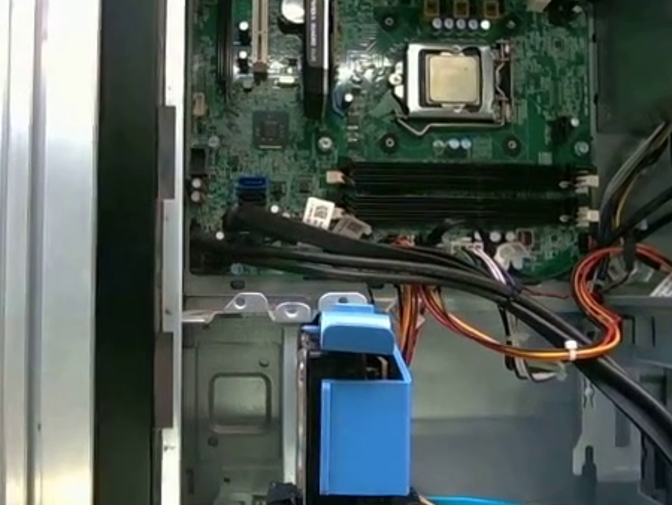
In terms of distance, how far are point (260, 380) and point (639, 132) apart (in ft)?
0.920

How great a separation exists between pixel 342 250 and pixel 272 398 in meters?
0.122

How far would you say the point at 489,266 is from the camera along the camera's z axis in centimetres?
31.9

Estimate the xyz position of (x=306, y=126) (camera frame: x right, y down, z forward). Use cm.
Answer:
(-1.8, -7.5, 35.6)

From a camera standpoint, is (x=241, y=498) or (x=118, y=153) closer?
(x=118, y=153)

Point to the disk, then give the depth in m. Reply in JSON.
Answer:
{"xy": [363, 411], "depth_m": 0.128}

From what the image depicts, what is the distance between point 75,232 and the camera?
35.6cm

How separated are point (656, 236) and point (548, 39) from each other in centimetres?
14.1

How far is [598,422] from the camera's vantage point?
1.035 feet

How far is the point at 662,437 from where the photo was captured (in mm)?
256

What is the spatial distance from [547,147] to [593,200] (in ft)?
0.140

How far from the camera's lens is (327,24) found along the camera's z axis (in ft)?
0.961

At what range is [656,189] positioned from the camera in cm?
38.1

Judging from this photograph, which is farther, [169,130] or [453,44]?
[453,44]

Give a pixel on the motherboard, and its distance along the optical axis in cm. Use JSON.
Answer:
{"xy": [424, 90], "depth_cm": 36.0}

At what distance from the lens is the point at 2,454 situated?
34.5 centimetres

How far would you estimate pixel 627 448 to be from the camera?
12.44 inches

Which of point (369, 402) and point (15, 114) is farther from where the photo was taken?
point (15, 114)

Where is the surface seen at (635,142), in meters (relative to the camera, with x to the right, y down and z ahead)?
(0.189, -0.069, 0.384)
